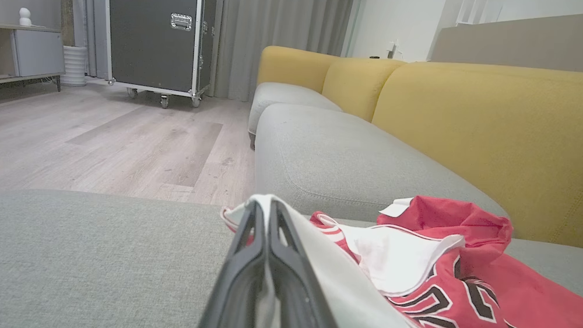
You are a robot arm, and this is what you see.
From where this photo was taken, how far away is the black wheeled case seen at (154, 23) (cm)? 215 cm
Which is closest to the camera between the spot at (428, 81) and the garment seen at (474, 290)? the garment seen at (474, 290)
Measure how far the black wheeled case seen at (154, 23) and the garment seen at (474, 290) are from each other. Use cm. 255 cm
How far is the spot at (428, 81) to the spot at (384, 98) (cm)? 34 cm
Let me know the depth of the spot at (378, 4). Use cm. 262 cm
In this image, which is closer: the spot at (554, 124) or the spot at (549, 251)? the spot at (549, 251)
